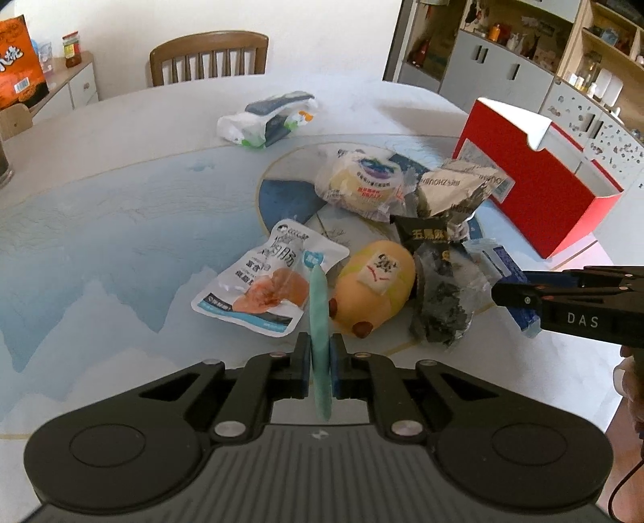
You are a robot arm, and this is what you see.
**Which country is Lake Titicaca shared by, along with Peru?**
Lake Titicaca is shared by Peru and Bolivia.

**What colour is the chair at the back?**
Brown

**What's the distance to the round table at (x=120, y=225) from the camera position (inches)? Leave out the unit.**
9.2

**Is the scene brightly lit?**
Yes, the scene is bright and evenly lit.

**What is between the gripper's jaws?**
A flat, pale green stick

